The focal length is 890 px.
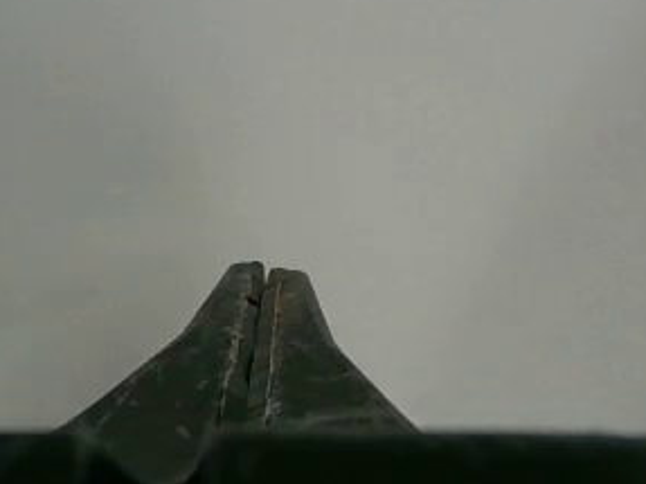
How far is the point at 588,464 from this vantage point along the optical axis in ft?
0.114

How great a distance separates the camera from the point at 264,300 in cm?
12.7

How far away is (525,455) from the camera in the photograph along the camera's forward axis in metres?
0.035

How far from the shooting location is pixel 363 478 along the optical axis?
0.034 metres

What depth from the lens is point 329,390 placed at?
9.3cm
